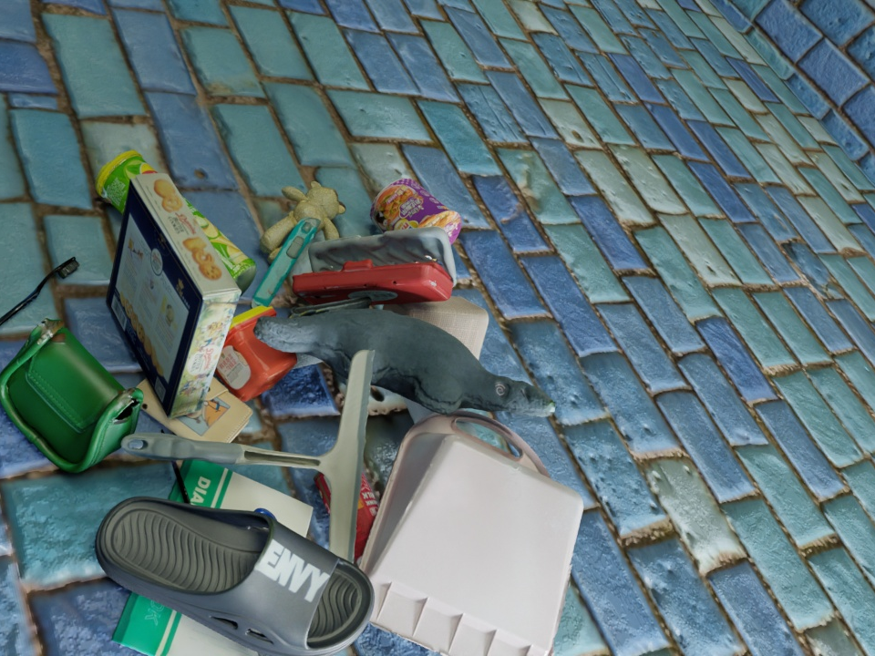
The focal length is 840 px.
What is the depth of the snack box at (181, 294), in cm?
86.4
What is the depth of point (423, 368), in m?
0.911
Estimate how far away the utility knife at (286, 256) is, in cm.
107.2
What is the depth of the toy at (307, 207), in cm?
113.6
